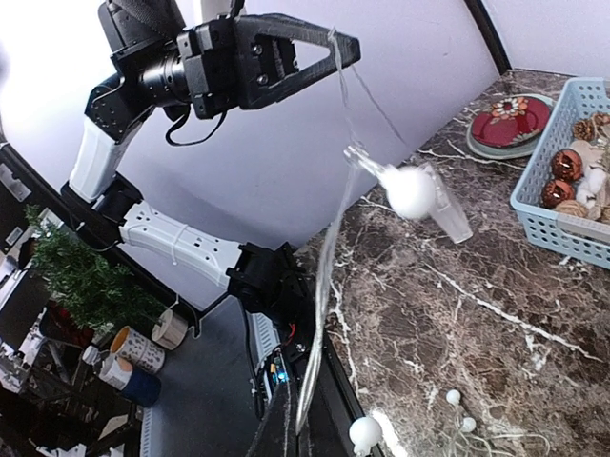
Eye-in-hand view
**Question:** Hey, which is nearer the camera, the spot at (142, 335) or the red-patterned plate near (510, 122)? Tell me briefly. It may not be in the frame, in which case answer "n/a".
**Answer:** The red-patterned plate near (510, 122).

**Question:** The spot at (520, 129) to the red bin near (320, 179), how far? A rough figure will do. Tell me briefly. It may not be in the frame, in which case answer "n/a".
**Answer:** n/a

